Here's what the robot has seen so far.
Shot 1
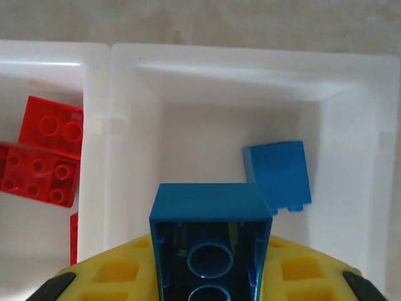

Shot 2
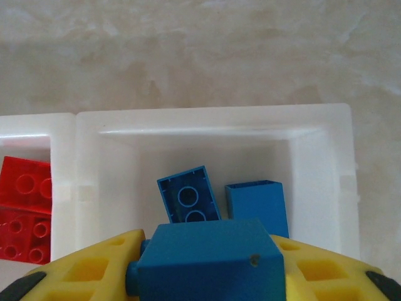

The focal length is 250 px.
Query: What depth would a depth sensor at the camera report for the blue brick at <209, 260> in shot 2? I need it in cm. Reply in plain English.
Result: Depth: 6 centimeters.
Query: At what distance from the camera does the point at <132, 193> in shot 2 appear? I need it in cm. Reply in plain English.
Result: 15 centimeters or so.
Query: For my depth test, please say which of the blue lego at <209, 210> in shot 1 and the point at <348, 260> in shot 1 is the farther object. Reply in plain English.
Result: The point at <348, 260> in shot 1, I'd say.
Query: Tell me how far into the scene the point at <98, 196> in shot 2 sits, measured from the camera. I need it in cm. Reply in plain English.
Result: Around 11 centimeters.
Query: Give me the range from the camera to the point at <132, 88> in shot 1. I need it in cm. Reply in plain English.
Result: Maybe 10 centimeters.
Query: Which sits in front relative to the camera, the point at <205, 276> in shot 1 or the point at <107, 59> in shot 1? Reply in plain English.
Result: Should be the point at <205, 276> in shot 1.
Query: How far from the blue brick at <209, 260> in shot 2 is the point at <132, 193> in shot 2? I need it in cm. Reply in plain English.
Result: approx 10 centimeters
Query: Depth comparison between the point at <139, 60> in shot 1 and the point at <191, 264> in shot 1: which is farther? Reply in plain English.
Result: The point at <139, 60> in shot 1, it's more distant.
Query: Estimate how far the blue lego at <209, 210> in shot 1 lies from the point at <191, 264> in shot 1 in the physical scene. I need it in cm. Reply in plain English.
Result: About 2 centimeters.
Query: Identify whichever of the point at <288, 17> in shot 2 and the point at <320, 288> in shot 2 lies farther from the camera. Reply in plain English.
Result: The point at <288, 17> in shot 2, it's more distant.
